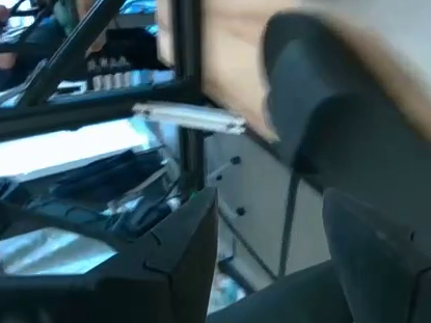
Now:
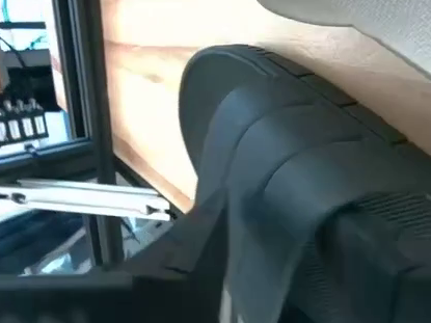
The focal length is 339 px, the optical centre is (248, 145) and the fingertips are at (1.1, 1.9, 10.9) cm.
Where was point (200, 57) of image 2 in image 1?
[271, 21]
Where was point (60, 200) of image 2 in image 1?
[175, 115]
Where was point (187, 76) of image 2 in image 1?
[266, 31]
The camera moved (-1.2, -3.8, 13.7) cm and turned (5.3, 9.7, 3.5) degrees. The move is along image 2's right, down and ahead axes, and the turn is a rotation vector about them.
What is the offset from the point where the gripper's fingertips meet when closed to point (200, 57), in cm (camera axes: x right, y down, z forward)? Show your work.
Same point in image 1: (271, 21)
Lens distortion: small
Without the rotation = (271, 21) rotated by (-5.3, -9.7, -3.5) degrees = (207, 56)
Parallax in x = 207 - 200 = 7 px, too small to triangulate
Depth by eye: about 17.1 cm
Right of the camera = (x - centre x) * depth / focal length = (200 - 248) * 17.1 / 339 = -2.4 cm
Down from the camera = (y - centre y) * depth / focal length = (57 - 145) * 17.1 / 339 = -4.4 cm
Offset = (right, down, depth) - fingertips = (-2.4, -4.4, 17.1) - (1.1, 1.9, 10.9) = (-3.5, -6.3, 6.2) cm
Between the fingers? no
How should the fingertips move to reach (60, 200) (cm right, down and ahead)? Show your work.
Same point in image 1: (175, 115)
Lens distortion: small
Without the rotation = (175, 115) rotated by (-5.3, -9.7, -3.5) degrees = (112, 152)
Parallax in x = 112 - 60 = 52 px
Pixels from centre = 112 - 248 = -136 px
Depth = (focal length * move right - pixels from centre * move ahead) / parallax = (339 * (-1.2) - (-136) * 13.7) / 52 = (-406.8 - (-1863.2)) / 52 = 1456.4 / 52 = 28.0 cm
Right of the camera = (x - centre x) * depth / focal length = (60 - 248) * 28.0 / 339 = -15.5 cm
Down from the camera = (y - centre y) * depth / focal length = (200 - 145) * 28.0 / 339 = 4.5 cm
Offset = (right, down, depth) - fingertips = (-15.5, 4.5, 28.0) - (1.1, 1.9, 10.9) = (-16.6, 2.6, 17.1) cm
Between the fingers? no
